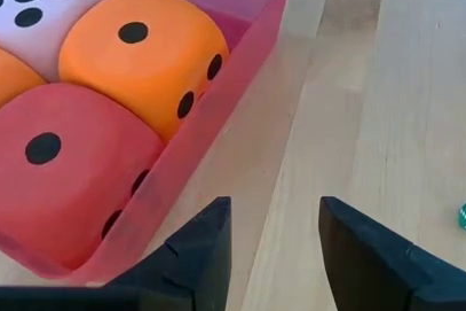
From the wrist cam's viewpoint, getting the tool on the pale pink die @ (25, 6) means going up.
The left-right offset of the red die @ (62, 154) with respect to the end effector is 9 cm left.
The side of the gripper that the orange die @ (143, 51) is on is the left.
